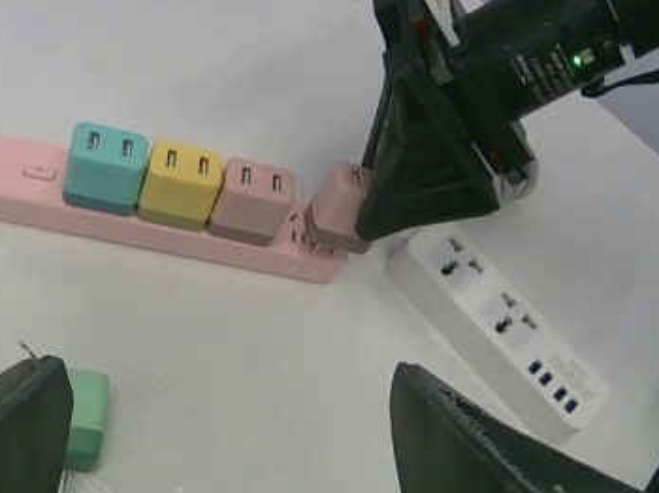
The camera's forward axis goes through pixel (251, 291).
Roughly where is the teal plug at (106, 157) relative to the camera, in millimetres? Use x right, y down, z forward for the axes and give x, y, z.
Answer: (-76, -70, 385)
